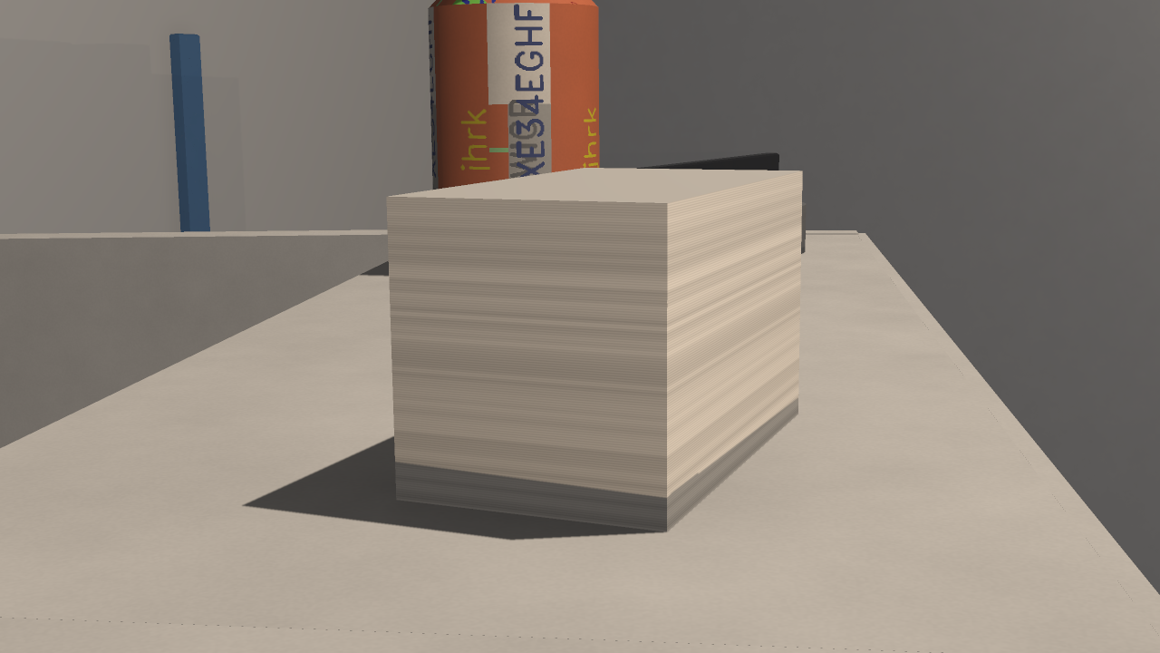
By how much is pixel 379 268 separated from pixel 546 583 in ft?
1.131

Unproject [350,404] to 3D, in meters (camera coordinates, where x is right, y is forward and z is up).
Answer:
(-0.049, 0.293, -0.016)

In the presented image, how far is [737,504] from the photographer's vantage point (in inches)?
8.66

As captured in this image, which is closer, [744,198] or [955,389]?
[744,198]

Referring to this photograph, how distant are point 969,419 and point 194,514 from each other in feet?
0.490

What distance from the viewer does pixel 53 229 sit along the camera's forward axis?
268.5 cm

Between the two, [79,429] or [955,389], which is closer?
[79,429]

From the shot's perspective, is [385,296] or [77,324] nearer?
[385,296]

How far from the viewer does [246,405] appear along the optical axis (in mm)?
293

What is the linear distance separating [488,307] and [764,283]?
0.061 m

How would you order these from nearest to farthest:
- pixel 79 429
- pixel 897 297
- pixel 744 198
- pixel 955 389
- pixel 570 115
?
pixel 744 198 → pixel 79 429 → pixel 955 389 → pixel 897 297 → pixel 570 115

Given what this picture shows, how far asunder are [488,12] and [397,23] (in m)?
3.110

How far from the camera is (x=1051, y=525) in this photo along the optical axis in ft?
0.683

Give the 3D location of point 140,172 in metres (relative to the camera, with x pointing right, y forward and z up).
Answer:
(-0.902, 2.849, 0.316)

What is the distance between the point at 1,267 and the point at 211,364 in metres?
0.361

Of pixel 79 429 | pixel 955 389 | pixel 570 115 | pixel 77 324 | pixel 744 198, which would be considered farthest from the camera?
pixel 77 324

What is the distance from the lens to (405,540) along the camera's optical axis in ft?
0.670

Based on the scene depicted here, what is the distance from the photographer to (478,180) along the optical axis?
481 mm

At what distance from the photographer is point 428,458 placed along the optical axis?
0.724 feet

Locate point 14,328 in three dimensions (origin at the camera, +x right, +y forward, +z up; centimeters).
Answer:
(-26.6, 65.3, -0.1)

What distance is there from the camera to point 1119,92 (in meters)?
3.081

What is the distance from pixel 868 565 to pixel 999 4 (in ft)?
10.618

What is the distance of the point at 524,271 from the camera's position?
209mm
